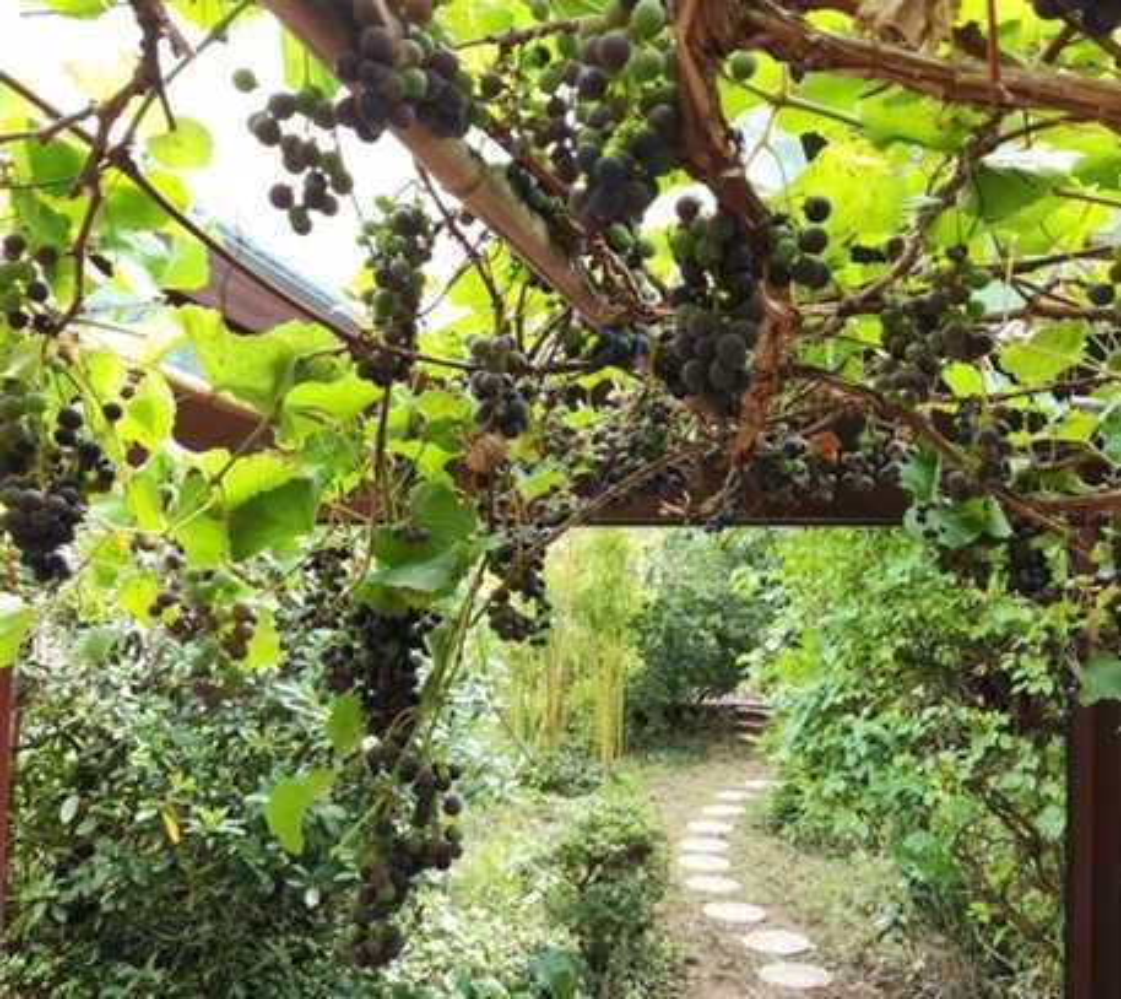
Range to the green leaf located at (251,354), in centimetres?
156cm.
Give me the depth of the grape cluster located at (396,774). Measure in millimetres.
1576mm.
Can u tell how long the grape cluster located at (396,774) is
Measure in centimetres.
30cm.
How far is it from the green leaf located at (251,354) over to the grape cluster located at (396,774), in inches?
15in.
